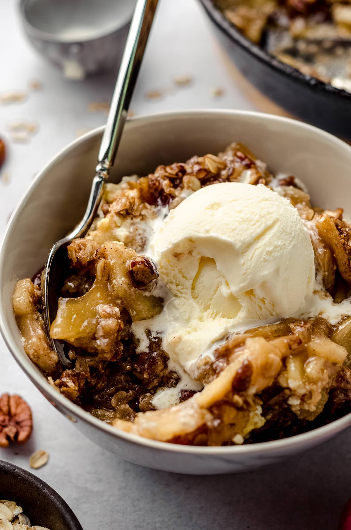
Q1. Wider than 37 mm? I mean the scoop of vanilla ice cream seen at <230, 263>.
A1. yes

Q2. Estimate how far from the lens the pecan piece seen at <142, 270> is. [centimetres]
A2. roughly 27.3 cm

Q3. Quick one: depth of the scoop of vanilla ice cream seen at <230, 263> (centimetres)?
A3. roughly 27.1 cm

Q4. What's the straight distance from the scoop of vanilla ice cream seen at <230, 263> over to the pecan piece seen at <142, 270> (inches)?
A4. roughly 1.2 in

